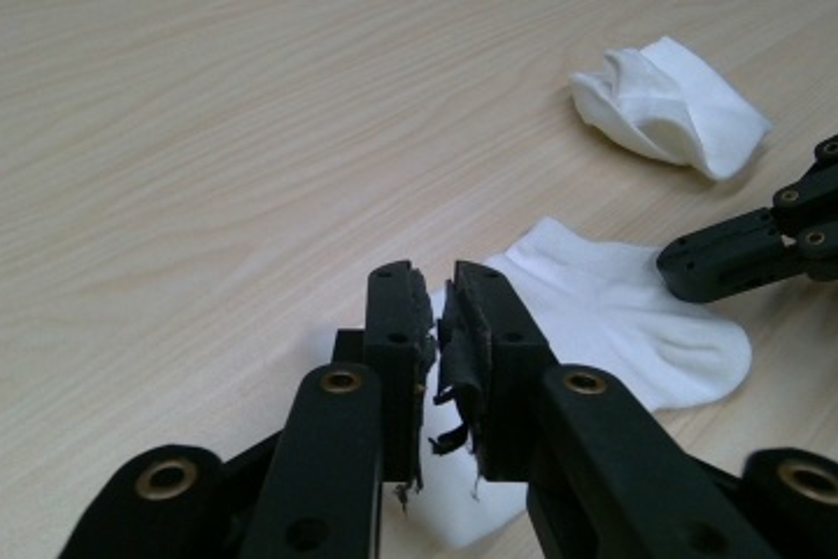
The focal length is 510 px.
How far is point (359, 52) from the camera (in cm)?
30.8
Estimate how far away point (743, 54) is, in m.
0.331
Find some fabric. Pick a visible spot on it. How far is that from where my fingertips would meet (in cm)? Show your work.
Where the fingertips would meet: pixel (431, 313), depth: about 11.4 cm
Fabric: pixel (662, 103), depth: about 25.1 cm
Ahead = object depth - fingertip depth = 25.1 - 11.4 = 13.7 cm
Right of the fingertips: about 12.7 cm
Down from the fingertips: about -9.5 cm
Straight-line distance = sqrt(ahead^2 + right^2 + down^2) = sqrt(13.7^2 + 12.7^2 + (-9.5)^2) = 21.0 cm
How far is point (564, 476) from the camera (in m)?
0.070
